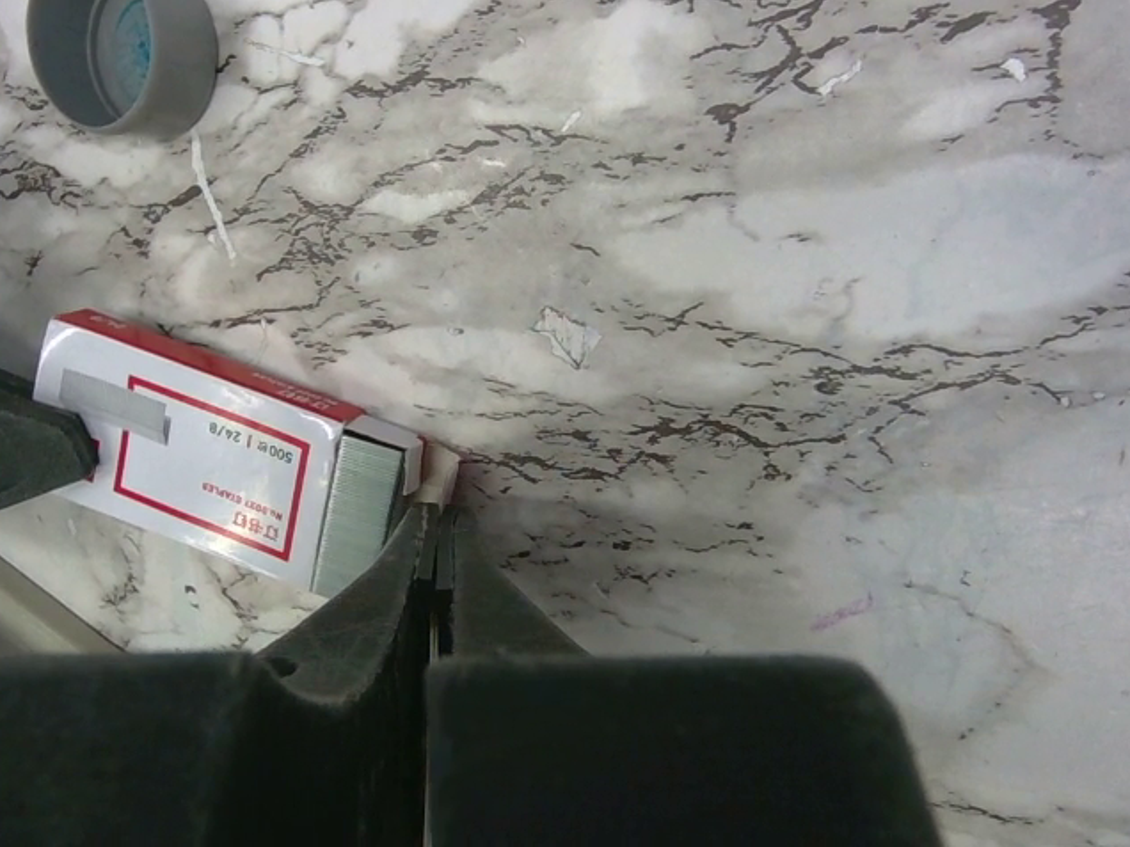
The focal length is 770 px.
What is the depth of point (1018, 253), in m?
0.106
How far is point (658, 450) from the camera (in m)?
0.134
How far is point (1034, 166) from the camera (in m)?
0.103
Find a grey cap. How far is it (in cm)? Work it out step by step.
Pixel: (123, 47)
Edges: (34, 66), (217, 66)
Apparent size = 217 − 34 = 183 px
True size ≈ 3.5 cm
Distance = focal length × true size ÷ apparent size = 770 × 3.5 ÷ 183 = 14.7 cm
